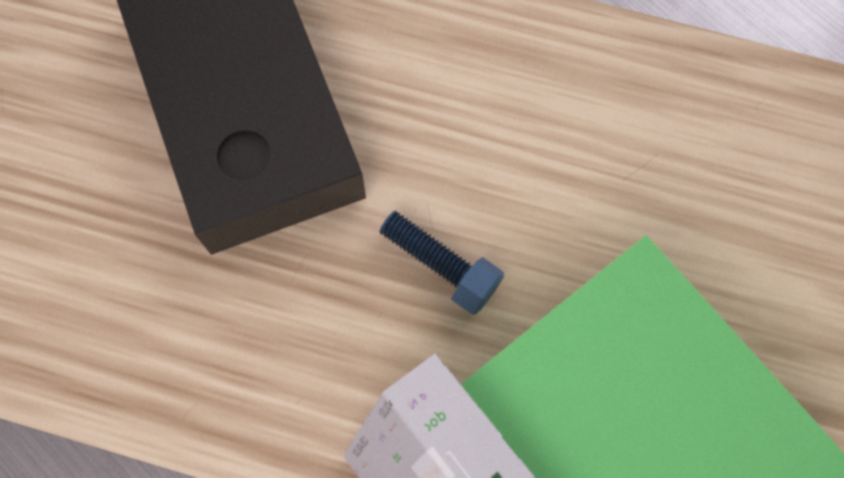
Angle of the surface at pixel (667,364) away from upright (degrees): 90
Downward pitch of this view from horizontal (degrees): 73
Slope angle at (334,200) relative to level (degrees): 90
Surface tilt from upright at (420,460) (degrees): 16
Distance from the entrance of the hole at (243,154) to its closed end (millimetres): 4
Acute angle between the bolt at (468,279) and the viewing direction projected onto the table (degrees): 55
